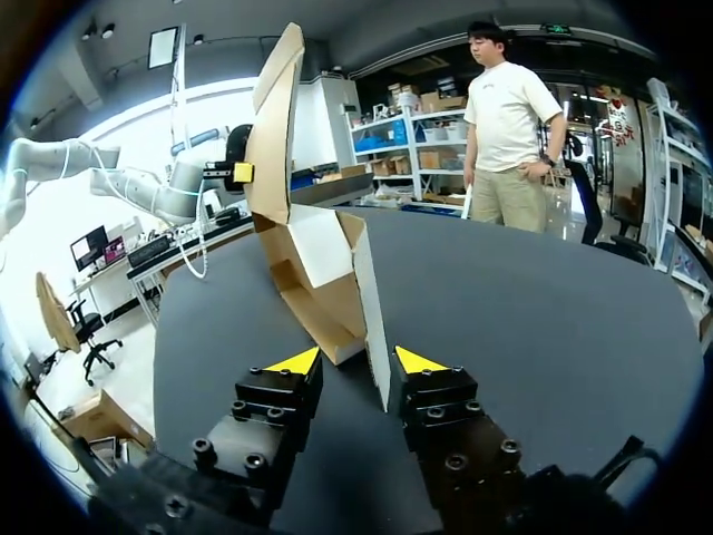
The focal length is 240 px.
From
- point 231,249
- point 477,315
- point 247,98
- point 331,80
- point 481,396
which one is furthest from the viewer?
point 331,80

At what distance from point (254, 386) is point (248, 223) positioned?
1.483m

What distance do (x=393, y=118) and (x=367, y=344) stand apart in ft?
10.745

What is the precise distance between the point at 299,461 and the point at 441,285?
0.261 meters

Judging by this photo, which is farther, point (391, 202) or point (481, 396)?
point (391, 202)

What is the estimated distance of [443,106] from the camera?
2053 mm

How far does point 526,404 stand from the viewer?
12.4 cm

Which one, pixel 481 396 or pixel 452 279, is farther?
pixel 452 279

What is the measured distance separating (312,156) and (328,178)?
52.74 inches

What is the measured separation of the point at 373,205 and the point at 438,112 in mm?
1486

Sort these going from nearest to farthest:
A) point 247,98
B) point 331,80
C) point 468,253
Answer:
point 468,253 → point 247,98 → point 331,80

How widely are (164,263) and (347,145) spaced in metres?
3.344

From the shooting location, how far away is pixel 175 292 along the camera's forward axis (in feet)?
1.399

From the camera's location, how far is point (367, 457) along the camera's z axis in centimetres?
12.1

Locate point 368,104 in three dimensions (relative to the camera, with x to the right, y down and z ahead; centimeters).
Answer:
(16.2, -292.5, 346.1)

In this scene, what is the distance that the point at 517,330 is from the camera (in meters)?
0.195

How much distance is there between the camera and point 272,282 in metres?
0.390

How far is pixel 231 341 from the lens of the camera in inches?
10.05

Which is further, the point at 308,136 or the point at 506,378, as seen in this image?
the point at 308,136

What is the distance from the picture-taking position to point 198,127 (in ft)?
7.246

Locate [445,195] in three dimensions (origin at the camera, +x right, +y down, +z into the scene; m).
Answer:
(1.093, -0.921, 2.753)

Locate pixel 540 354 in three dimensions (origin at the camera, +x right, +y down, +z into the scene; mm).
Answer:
(169, 81, 159)

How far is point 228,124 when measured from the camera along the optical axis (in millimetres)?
2496
